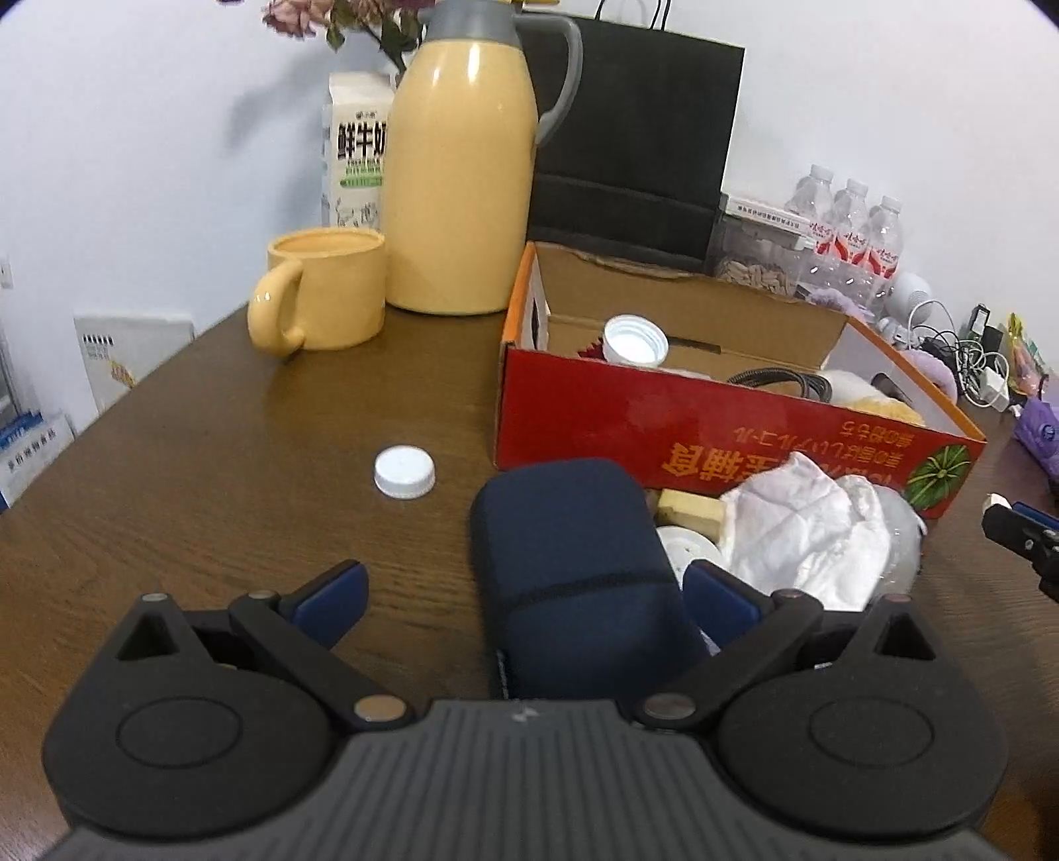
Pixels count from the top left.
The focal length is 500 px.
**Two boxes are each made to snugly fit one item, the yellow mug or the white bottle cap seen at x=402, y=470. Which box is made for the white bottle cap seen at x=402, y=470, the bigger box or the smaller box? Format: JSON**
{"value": "the smaller box"}

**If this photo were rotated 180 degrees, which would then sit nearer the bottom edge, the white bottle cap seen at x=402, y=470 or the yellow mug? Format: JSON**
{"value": "the yellow mug"}

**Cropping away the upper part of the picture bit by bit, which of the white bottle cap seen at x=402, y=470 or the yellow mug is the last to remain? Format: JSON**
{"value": "the white bottle cap"}

